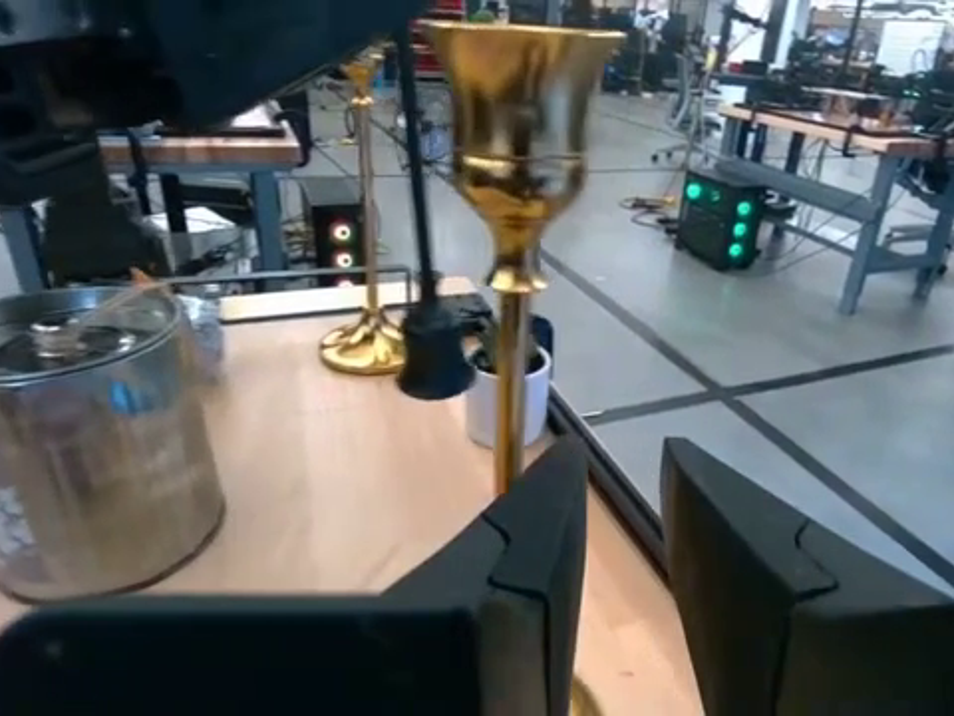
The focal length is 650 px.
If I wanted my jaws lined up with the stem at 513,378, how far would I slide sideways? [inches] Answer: left by 0.9 in
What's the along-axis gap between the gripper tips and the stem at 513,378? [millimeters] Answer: 25 mm
